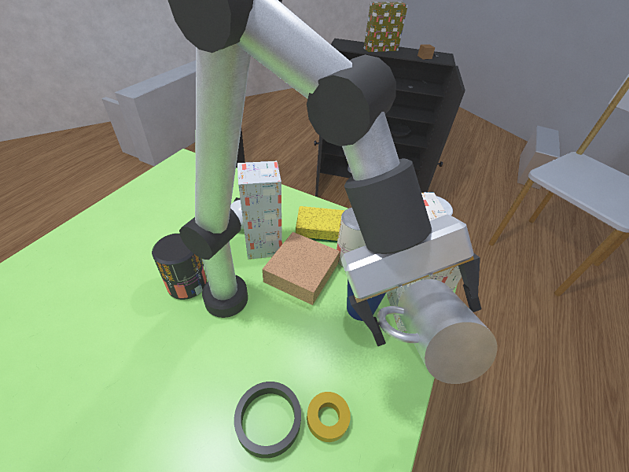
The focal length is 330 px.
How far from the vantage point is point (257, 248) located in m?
0.689

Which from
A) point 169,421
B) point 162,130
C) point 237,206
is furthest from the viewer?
point 162,130

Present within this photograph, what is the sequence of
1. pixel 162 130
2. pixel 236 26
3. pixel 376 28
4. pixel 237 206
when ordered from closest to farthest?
pixel 236 26 < pixel 237 206 < pixel 376 28 < pixel 162 130

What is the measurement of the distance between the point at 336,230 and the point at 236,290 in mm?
255

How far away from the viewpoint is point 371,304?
0.568 meters

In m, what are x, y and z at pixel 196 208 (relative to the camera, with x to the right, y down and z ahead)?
(-0.156, -0.037, 0.442)

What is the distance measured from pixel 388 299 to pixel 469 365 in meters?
0.311

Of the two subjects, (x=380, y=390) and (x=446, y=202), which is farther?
(x=446, y=202)

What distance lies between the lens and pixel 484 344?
13.36 inches

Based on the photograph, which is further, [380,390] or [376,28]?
[376,28]

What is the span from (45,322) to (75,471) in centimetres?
26.5

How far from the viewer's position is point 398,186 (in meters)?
0.301

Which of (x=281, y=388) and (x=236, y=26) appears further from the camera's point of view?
(x=281, y=388)

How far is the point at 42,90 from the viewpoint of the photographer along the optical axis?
219.7 cm

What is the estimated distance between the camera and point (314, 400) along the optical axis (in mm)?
497

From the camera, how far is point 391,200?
0.304 meters

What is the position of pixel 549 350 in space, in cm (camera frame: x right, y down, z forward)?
(98.5, 47.8, 139.4)

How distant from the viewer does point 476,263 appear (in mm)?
355

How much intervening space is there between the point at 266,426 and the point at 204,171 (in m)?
0.371

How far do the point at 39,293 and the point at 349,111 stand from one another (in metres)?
0.673

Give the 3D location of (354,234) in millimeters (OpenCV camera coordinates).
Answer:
(75, -2, 630)

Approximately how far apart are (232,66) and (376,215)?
7.22 inches

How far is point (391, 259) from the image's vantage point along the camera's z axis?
0.337 metres
